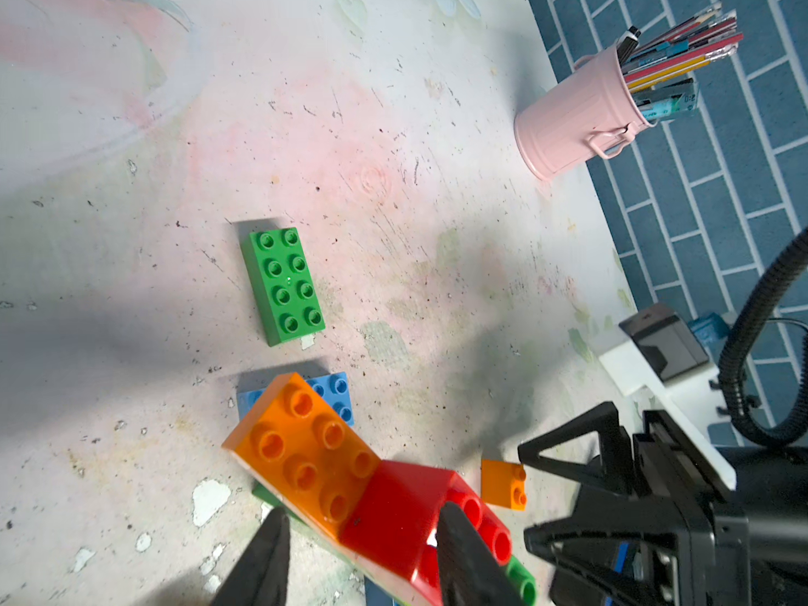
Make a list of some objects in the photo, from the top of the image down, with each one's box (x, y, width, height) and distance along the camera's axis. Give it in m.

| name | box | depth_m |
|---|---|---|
| pink metal bucket | [515, 47, 137, 133] | 0.387 |
| blue toy brick | [587, 158, 46, 95] | 0.611 |
| blue toy brick | [692, 179, 62, 91] | 0.513 |
| green toy brick | [242, 228, 83, 118] | 0.220 |
| blue toy brick | [674, 236, 53, 80] | 0.546 |
| blue toy brick | [237, 372, 117, 55] | 0.222 |
| black plastic object | [517, 401, 118, 94] | 0.272 |

